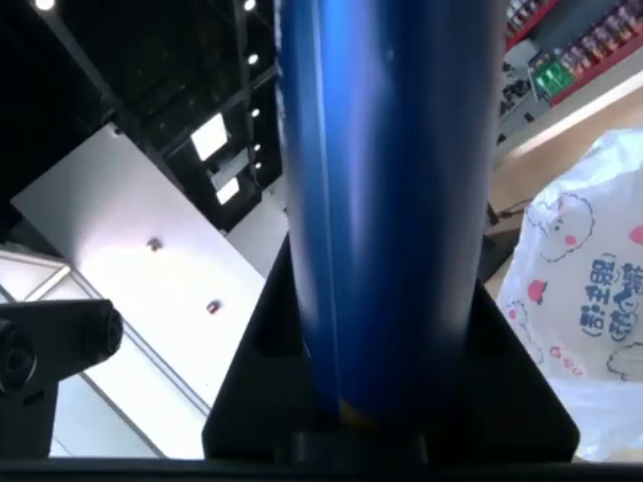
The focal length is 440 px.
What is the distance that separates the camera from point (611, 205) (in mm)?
480

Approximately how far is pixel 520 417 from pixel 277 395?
0.124ft

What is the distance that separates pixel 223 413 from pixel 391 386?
2.6 cm

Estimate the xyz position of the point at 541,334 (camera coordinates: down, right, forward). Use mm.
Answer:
(98, 232, 453)

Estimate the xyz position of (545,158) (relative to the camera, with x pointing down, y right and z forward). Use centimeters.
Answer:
(-17.3, 47.1, 90.4)

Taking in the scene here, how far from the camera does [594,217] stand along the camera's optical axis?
1.615ft

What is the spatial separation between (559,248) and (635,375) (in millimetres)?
154

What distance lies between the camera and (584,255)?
492 millimetres

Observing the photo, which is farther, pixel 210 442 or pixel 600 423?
pixel 600 423

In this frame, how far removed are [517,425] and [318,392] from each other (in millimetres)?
31

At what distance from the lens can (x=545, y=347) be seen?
1.461 feet

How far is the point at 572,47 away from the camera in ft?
6.665

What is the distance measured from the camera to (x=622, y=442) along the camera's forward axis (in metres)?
0.257

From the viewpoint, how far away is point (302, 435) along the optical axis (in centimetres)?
6.4

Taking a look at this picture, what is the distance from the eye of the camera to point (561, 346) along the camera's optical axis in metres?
0.447

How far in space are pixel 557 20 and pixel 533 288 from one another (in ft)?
7.096

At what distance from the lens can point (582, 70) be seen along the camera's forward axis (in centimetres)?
205.5

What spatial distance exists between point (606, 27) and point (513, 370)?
7.882 ft

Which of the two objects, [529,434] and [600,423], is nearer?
[529,434]

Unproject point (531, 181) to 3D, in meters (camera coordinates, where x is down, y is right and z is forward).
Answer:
(-0.137, 0.483, 0.995)
